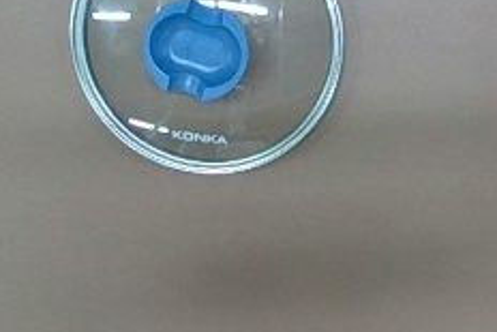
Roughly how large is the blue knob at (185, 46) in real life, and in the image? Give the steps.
Actual size ≈ 6.2 cm
Endpoints: (145, 33), (245, 66)
Apparent size = √((245 - 145)² + (66 - 33)²) = 105 px
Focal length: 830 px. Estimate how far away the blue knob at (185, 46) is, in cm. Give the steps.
Depth = focal length × actual size / apparent size = 830 × 6.2 / 105 = 49.0 cm
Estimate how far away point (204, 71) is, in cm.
50.0
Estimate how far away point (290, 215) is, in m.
0.567
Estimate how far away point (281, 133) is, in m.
0.549
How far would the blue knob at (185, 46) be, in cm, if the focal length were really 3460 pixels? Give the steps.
Depth = focal length × actual size / apparent size = 3460 × 6.2 / 105 = 204.3 cm
